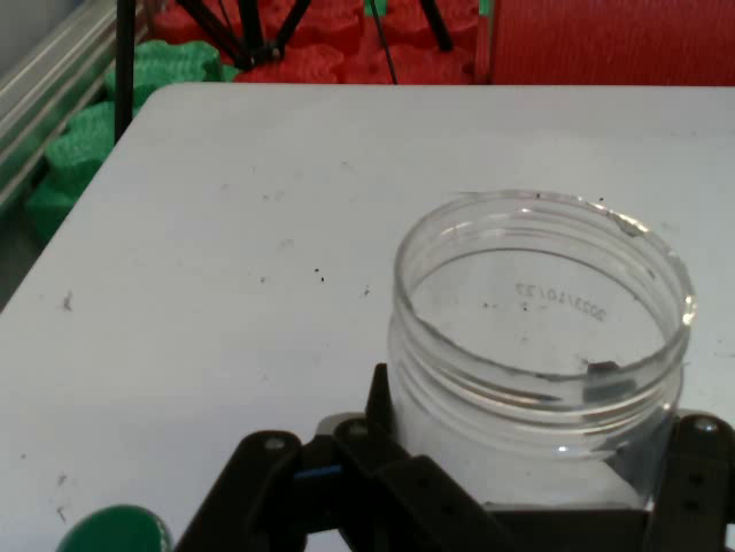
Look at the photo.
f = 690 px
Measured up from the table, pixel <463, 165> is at 0.0 cm.
